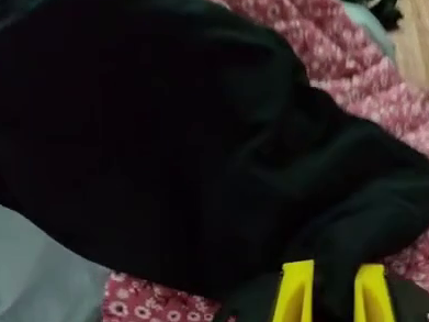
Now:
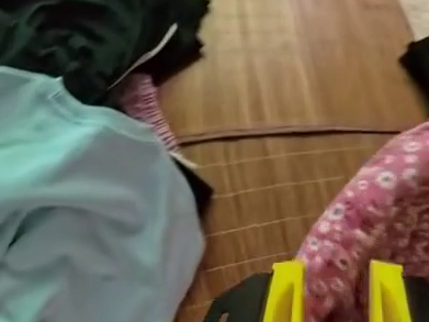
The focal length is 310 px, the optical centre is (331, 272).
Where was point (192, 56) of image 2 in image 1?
[393, 24]
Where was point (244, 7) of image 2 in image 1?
out of view
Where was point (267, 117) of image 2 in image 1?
out of view
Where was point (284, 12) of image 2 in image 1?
out of view
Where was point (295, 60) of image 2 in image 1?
out of view
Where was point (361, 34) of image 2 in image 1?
out of view
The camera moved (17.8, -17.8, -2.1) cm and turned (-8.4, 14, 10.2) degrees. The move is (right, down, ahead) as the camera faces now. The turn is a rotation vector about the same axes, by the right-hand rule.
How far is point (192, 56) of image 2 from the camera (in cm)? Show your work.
Same point in image 1: (393, 24)
Lens distortion: too large to triangulate
Depth by eye ≈ 45.2 cm
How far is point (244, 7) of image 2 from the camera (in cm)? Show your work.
Same point in image 1: out of view, so can't triangulate
Depth by eye ≈ 49.9 cm
